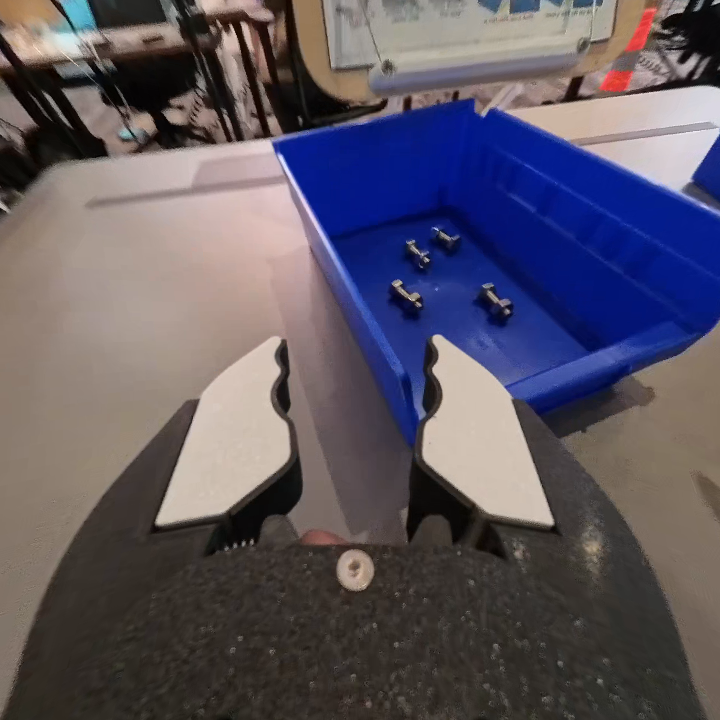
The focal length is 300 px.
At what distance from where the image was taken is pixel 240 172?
0.475 meters

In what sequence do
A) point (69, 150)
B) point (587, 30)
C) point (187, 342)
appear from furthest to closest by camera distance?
point (69, 150), point (587, 30), point (187, 342)

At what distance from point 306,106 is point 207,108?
5.405 feet

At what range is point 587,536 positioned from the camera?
0.057 m

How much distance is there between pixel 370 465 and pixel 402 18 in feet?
1.293

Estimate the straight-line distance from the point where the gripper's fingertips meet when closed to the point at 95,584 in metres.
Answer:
0.112

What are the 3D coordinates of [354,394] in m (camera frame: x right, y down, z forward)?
(-0.004, 0.027, 0.234)

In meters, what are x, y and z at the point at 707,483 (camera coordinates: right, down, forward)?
(0.211, 0.075, 0.184)

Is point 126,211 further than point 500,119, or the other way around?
point 126,211

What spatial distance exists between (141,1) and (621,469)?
3307 millimetres

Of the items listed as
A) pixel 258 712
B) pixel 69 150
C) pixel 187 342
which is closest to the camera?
pixel 258 712

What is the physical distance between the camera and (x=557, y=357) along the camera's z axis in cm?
24.2

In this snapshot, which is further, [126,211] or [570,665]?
[126,211]

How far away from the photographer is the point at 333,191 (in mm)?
320

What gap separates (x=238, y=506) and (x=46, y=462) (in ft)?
0.835

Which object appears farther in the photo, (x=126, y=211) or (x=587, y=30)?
(x=126, y=211)

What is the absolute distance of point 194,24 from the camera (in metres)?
1.574

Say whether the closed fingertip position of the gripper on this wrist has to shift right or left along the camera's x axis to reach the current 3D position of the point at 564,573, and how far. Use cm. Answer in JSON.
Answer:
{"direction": "right", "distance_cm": 3.7}

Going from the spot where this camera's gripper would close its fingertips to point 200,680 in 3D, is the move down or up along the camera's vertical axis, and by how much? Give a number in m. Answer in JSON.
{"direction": "down", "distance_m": 0.050}

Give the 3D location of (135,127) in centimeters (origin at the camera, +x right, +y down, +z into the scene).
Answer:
(-198.1, -205.4, 267.0)

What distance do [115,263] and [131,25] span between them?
291.3 centimetres

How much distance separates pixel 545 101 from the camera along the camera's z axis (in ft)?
8.506

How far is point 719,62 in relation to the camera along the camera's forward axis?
2.131 m

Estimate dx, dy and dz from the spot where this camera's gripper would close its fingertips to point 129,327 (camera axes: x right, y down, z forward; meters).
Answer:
(-0.219, -0.021, 0.146)

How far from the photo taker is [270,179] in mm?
456

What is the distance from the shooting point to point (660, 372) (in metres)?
0.229

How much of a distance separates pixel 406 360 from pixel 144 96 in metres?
2.788
